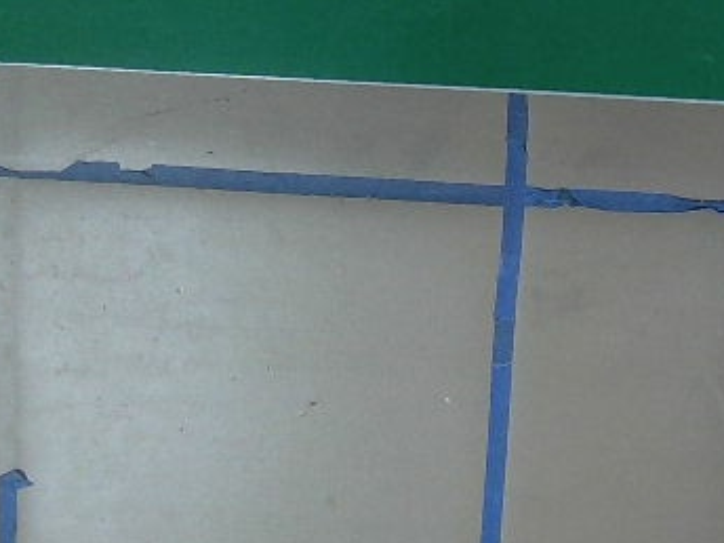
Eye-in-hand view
### Estimate the distance from the camera to the spot at pixel (632, 480).
Estimated at 48.5cm.

### Estimate the distance from the camera to the spot at pixel (447, 255).
Estimated at 47.8cm.

### Estimate the distance from the camera to the spot at pixel (238, 34).
Estimated at 40.1cm.

### Estimate the distance from the camera to the spot at pixel (289, 190).
Estimated at 48.3cm.

